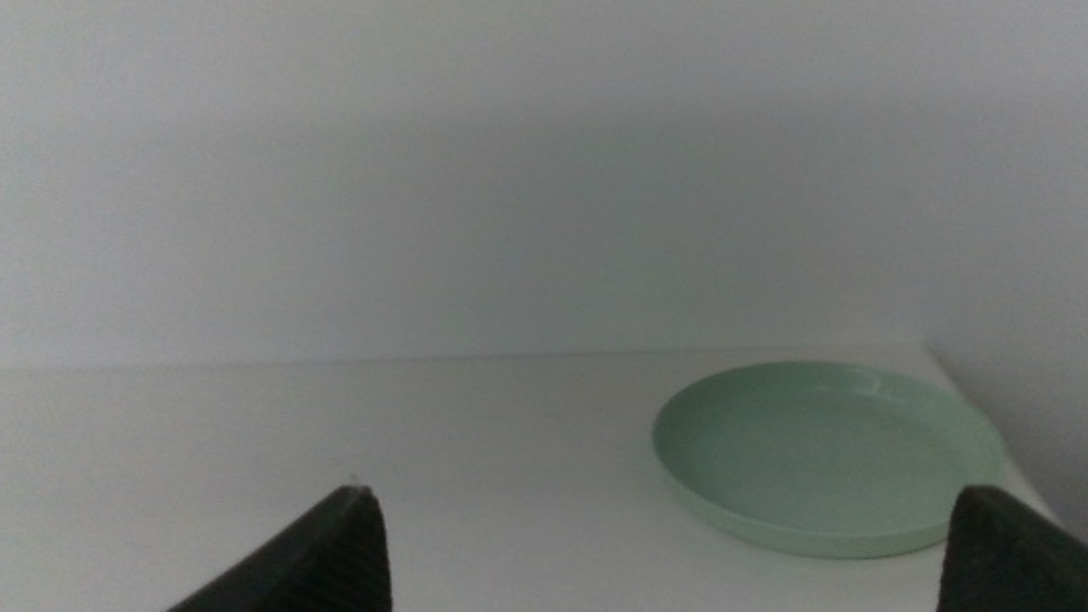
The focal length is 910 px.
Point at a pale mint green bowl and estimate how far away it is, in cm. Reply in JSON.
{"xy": [822, 453], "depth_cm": 52.4}
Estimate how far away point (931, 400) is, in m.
0.56
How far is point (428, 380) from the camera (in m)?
0.63
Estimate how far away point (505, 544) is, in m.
0.46
